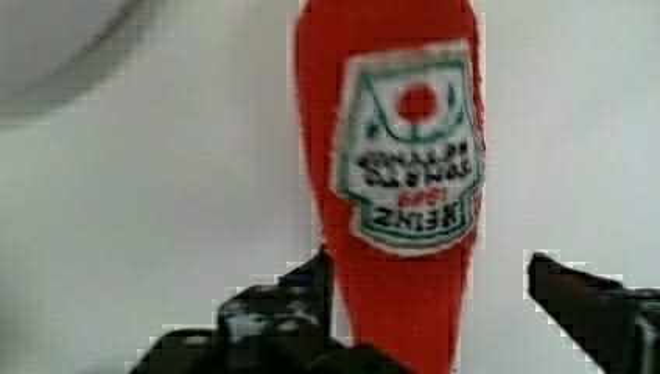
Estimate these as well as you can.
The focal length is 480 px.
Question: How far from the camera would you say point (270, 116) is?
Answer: 206 mm

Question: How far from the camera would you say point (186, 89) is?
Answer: 204 mm

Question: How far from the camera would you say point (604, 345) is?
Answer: 128 mm

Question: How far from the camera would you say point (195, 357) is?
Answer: 93 mm

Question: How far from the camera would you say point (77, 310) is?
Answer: 198 mm

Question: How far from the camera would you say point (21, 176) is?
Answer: 201 mm

